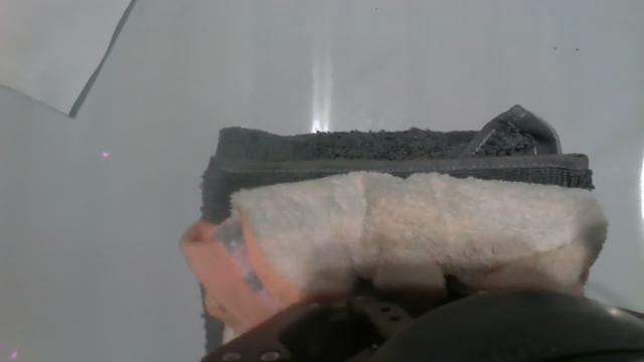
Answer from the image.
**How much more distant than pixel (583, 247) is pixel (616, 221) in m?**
By about 0.113 m.

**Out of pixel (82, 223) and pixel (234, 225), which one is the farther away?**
Pixel (82, 223) is the farther one.

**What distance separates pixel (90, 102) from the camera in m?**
Somewhere near 0.264 m.

